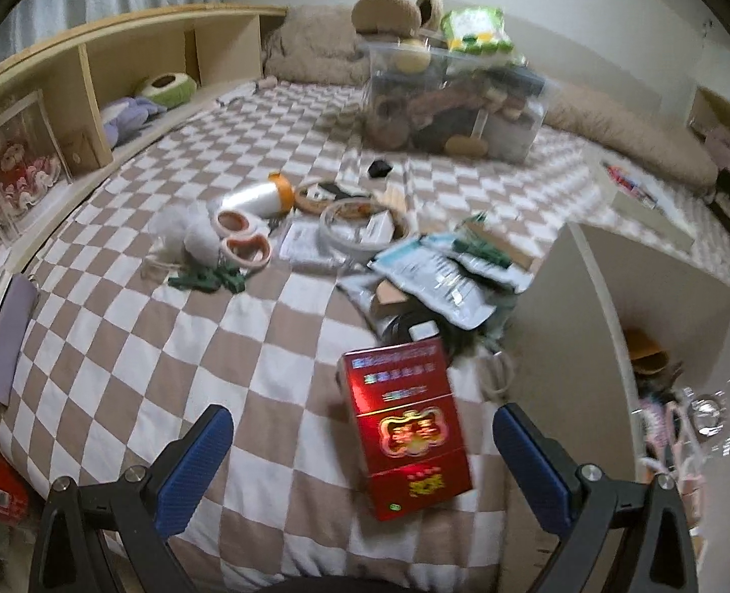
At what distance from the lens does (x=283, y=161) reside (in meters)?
0.426

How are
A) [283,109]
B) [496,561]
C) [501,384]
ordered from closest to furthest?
[496,561]
[501,384]
[283,109]

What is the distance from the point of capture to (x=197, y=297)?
0.745 ft

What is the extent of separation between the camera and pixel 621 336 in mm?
94

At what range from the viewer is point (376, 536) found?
134 millimetres

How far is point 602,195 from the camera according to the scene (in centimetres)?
49.7

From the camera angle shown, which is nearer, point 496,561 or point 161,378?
point 496,561

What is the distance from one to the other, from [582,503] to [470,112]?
0.569 m

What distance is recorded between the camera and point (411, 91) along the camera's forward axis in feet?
1.391

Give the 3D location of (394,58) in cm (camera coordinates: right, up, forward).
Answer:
(4.7, 37.1, 37.4)

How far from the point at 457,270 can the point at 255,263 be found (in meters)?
0.168

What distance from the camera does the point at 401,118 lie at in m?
0.470

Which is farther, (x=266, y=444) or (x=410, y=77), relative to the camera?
(x=410, y=77)

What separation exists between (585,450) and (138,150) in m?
0.716

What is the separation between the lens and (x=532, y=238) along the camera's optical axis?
1.143 ft

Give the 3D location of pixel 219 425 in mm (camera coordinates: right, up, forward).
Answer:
(-51, -45, 93)

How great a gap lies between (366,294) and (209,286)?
0.129 meters

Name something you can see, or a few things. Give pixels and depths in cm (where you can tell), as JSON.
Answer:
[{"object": "checkered bed", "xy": [127, 325], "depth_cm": 19.9}, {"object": "white thread spool", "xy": [258, 199]}, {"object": "white container", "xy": [596, 325], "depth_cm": 10.8}, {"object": "white fluffy ball", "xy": [198, 240], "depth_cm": 22.3}, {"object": "red box", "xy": [407, 426], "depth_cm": 14.3}]
